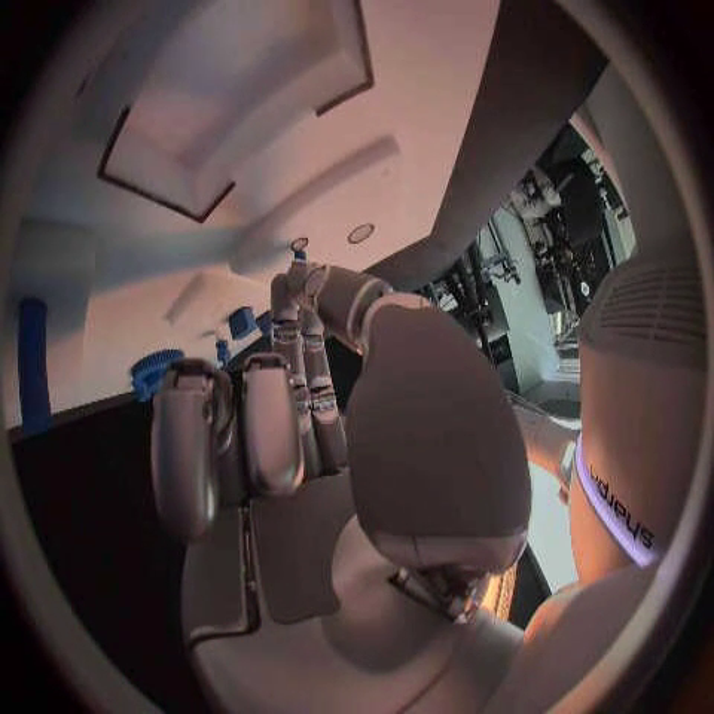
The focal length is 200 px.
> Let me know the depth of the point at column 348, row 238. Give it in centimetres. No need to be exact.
15 centimetres from the camera.
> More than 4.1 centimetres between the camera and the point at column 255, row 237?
yes
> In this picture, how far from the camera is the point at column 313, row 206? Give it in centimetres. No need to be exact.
Its depth is about 9 centimetres.
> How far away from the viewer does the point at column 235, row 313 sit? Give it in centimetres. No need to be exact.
Somewhere near 16 centimetres.
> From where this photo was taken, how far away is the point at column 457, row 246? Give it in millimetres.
Approximately 337 millimetres.
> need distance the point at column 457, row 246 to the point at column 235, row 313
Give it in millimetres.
Best guess: 383 millimetres.
